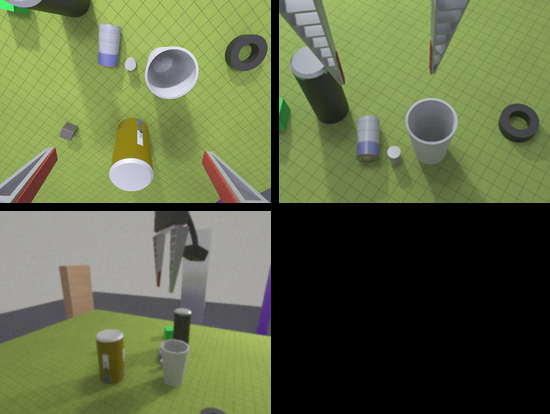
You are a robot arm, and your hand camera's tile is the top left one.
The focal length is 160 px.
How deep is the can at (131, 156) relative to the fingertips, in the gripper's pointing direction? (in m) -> About 0.111 m.
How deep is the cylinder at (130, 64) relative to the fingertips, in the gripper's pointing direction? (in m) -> About 0.198 m.
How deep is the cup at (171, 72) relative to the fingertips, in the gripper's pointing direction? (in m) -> About 0.200 m.
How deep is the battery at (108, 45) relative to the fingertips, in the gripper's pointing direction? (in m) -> About 0.187 m.
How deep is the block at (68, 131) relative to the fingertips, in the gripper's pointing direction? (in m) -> About 0.203 m.
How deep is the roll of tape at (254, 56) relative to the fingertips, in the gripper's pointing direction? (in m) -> About 0.205 m.
